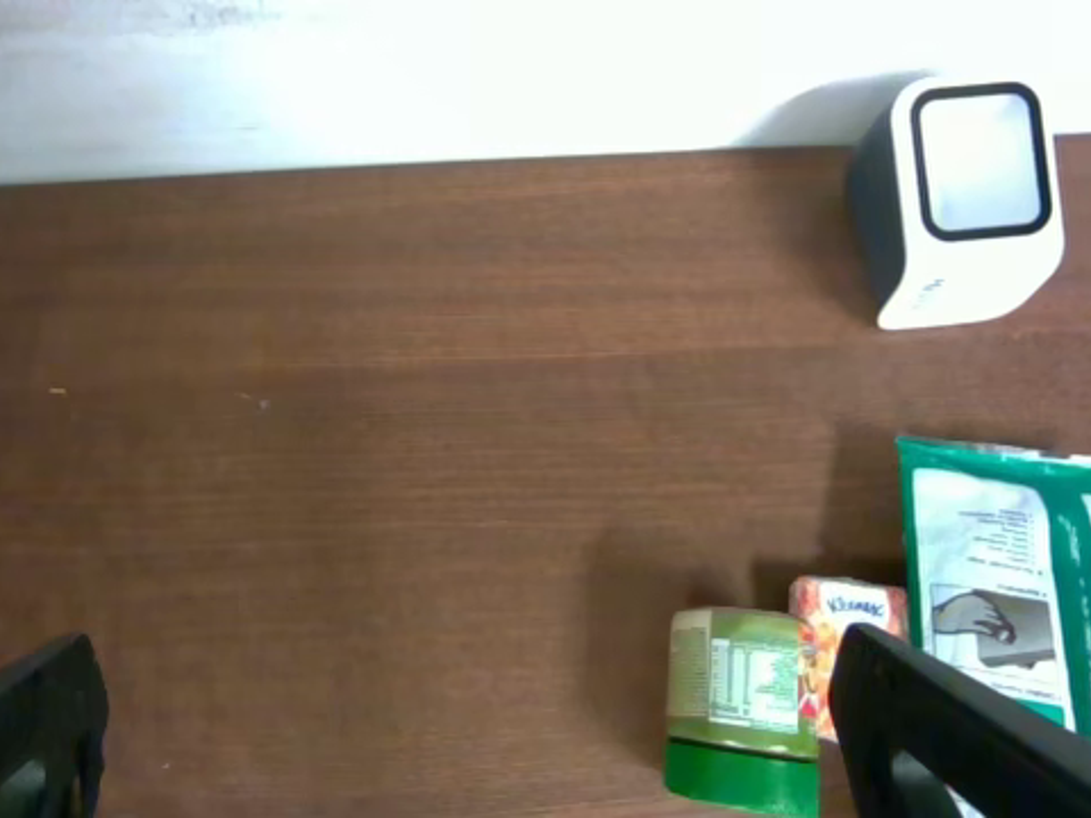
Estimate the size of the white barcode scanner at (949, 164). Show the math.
True size ≈ 13.9 cm
Endpoints: (940, 79), (966, 320)
Size in pixels = √((966 - 940)² + (320 - 79)²) = 242 px
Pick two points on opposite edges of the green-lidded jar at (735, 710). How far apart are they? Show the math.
True size ≈ 6.3 cm
Endpoints: (667, 708), (814, 714)
Size in pixels = √((814 - 667)² + (714 - 708)²) = 147 px
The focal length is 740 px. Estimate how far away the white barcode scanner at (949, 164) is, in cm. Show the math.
Depth = focal length · true size / size in pixels = 740 · 13.9 / 242 = 42.5 cm
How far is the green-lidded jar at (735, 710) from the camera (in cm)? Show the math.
Depth = focal length · true size / size in pixels = 740 · 6.3 / 147 = 31.7 cm
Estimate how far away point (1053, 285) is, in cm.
46.3
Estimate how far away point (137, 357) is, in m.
0.45
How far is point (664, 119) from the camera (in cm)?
47.3
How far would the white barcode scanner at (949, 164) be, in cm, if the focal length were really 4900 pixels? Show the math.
Depth = focal length · true size / size in pixels = 4900 · 13.9 / 242 = 281.4 cm
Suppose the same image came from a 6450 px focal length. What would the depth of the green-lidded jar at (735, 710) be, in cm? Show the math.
Depth = focal length · true size / size in pixels = 6450 · 6.3 / 147 = 276.4 cm
